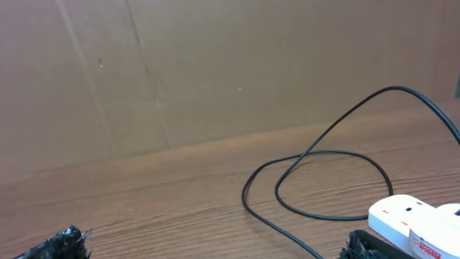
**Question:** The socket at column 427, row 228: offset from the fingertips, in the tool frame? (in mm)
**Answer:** 189 right; 98 down; 117 forward

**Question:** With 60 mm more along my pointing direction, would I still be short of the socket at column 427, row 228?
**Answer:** yes

